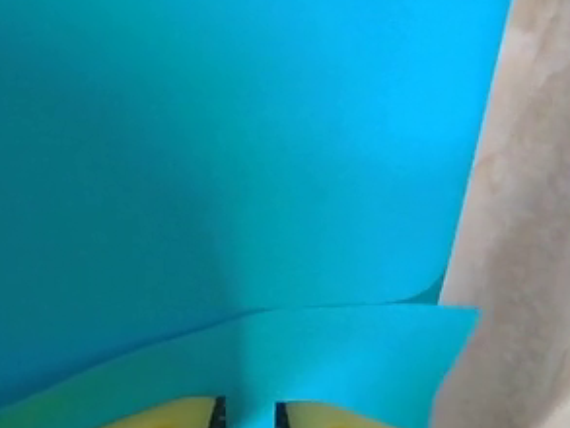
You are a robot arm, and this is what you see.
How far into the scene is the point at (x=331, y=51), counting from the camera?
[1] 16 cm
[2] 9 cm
[2] 9 cm
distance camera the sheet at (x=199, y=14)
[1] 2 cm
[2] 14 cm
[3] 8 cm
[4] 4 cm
[3] 8 cm
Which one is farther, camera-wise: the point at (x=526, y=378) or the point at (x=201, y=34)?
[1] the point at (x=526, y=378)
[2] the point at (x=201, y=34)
[1] the point at (x=526, y=378)
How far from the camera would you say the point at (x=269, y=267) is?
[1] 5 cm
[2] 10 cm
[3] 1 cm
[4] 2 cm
[2] 10 cm
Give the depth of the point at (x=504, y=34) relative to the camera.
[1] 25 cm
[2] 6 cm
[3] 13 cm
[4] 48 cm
[3] 13 cm
